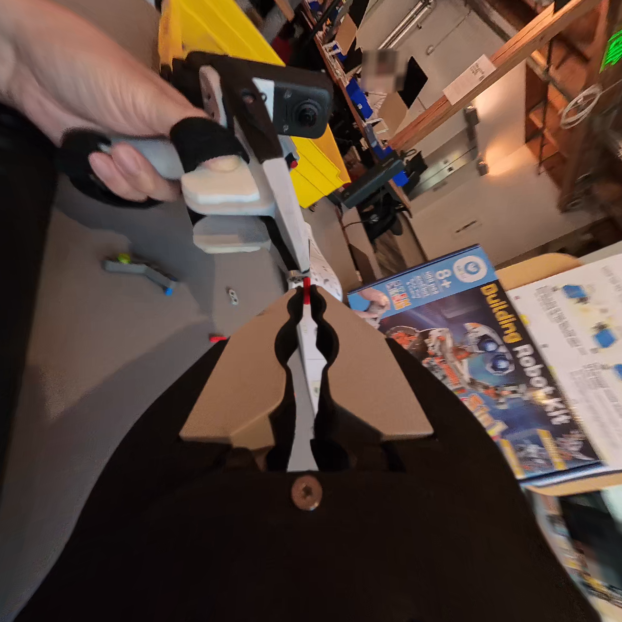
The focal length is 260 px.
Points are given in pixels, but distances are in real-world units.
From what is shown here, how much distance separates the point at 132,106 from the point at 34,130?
10.0 centimetres

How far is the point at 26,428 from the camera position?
0.131m

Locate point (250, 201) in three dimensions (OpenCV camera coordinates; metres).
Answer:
(-0.034, -0.061, 0.147)

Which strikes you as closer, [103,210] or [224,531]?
[224,531]

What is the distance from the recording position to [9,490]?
11.9 cm

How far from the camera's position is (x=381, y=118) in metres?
2.350

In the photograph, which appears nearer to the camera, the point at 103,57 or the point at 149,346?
the point at 103,57

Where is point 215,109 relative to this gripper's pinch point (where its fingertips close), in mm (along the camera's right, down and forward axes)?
(-60, -117, 15)

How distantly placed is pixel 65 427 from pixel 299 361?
0.688 feet

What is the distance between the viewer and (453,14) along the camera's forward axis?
16.293 feet

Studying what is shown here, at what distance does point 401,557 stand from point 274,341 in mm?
65

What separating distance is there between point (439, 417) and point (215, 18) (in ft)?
1.954

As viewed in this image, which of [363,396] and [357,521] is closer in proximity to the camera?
[357,521]

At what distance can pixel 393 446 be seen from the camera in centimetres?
6.2

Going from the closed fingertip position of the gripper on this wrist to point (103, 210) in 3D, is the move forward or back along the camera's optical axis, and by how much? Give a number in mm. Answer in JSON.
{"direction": "forward", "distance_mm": 56}

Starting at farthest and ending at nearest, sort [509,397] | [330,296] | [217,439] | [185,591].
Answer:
1. [509,397]
2. [330,296]
3. [217,439]
4. [185,591]

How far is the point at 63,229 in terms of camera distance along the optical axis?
18.2 cm

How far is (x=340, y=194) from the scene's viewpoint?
2.264 ft

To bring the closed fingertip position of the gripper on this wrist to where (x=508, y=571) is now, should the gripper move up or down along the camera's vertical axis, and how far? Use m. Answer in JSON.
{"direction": "down", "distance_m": 0.054}

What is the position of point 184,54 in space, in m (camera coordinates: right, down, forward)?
(-0.197, -0.398, 0.406)

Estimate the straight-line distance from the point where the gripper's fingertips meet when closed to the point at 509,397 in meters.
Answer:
0.355

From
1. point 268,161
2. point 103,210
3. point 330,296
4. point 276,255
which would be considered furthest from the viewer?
point 103,210

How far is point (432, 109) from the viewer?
2.989 meters

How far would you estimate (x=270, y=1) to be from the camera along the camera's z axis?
1.244m

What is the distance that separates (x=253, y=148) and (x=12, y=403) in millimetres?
173

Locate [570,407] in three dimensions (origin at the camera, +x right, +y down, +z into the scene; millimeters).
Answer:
(329, 123, 331)

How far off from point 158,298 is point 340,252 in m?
0.422
